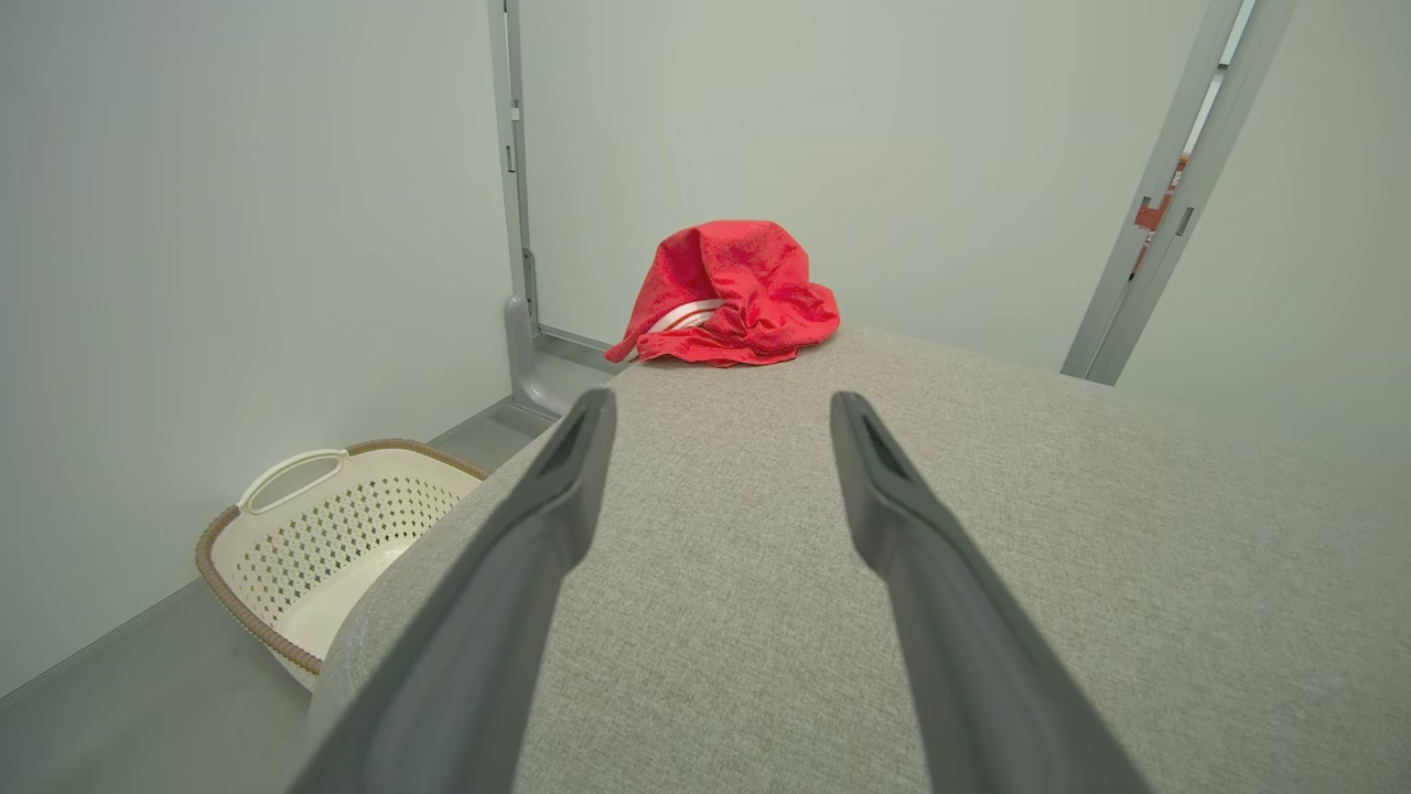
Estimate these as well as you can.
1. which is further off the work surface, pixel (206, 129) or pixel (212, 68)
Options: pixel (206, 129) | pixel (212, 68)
pixel (212, 68)
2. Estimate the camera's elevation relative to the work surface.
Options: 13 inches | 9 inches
9 inches
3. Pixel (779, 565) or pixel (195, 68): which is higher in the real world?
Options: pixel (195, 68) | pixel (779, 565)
pixel (195, 68)
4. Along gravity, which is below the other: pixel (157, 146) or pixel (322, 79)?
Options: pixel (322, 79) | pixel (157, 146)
pixel (157, 146)
